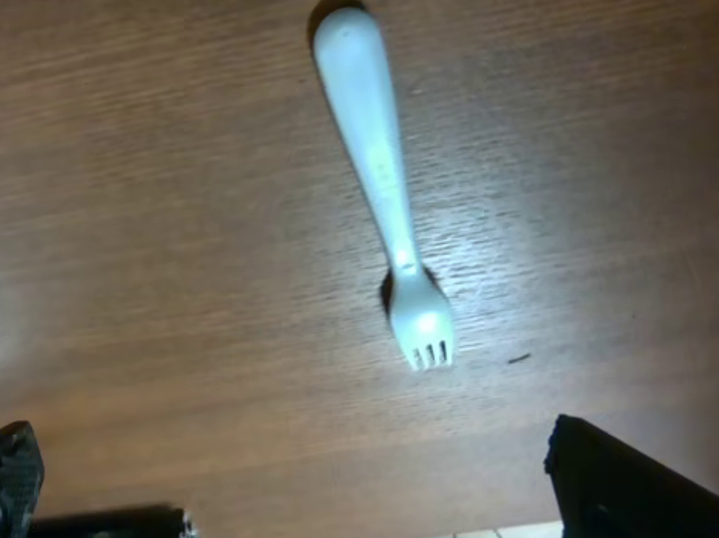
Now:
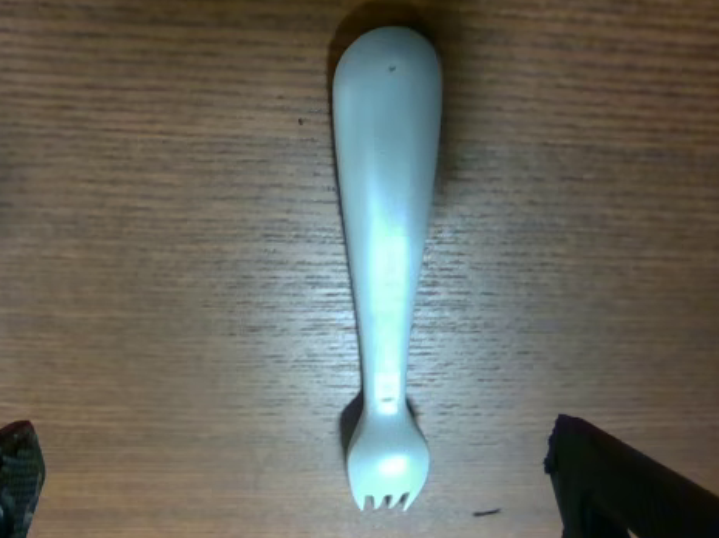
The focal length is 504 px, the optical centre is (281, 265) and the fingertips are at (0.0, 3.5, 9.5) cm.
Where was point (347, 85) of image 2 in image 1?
[321, 53]
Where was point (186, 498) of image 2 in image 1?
[283, 381]
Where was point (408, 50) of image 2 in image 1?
[354, 21]
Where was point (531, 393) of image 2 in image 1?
[519, 246]
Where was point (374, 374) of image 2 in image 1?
[392, 250]
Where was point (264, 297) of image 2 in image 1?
[306, 207]
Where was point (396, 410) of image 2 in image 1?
[415, 275]
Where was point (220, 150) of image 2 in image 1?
[257, 112]
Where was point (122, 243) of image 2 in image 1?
[207, 188]
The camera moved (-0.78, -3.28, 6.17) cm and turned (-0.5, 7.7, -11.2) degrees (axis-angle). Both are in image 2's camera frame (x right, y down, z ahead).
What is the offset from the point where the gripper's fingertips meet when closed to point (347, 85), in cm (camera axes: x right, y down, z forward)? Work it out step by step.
In image 1: (321, 53)
Lens distortion: small
Corrected for the turn = (321, 53) rotated by (0.5, -7.7, 11.2) degrees = (294, 55)
Parallax in x = 294 − 347 = -53 px
Pixels from centre = 294 − 281 = 13 px
Depth = (focal length × move right − pixels from centre × move ahead) ÷ parallax = (504 × (-0.78) − 13 × 6.17) ÷ (-53) = (-393.12 − 80.21) ÷ (-53) = -473.33 ÷ (-53) = 8.9 cm
Right of the camera = (x − centre x) × depth ÷ focal length = (347 − 281) × 8.9 ÷ 504 = 1.2 cm
Down from the camera = (y − centre y) × depth ÷ focal length = (85 − 265) × 8.9 ÷ 504 = -3.2 cm
From the fingertips = (right, down, depth) − fingertips = (1.2, -3.2, 8.9) − (0.0, 3.5, 9.5) = (1.2, -6.7, -0.6) cm
Between the fingers? no
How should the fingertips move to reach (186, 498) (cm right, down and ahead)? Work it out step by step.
In image 1: (283, 381)
Lens distortion: small
Corrected for the turn = (283, 381) rotated by (0.5, -7.7, 11.2) degrees = (193, 369)
Parallax in y = 369 − 498 = -129 px
Pixels from centre = 369 − 265 = 104 px
Depth = (focal length × move down − pixels from centre × move ahead) ÷ parallax = (504 × (-3.28) − 104 × 6.17) ÷ (-129) = (-1653.12 − 641.68) ÷ (-129) = -2294.8 ÷ (-129) = 17.8 cm
Right of the camera = (x − centre x) × depth ÷ focal length = (186 − 281) × 17.8 ÷ 504 = -3.4 cm
Down from the camera = (y − centre y) × depth ÷ focal length = (498 − 265) × 17.8 ÷ 504 = 8.2 cm
From the fingertips = (right, down, depth) − fingertips = (-3.4, 8.2, 17.8) − (0.0, 3.5, 9.5) = (-3.4, 4.7, 8.3) cm
Between the fingers? no
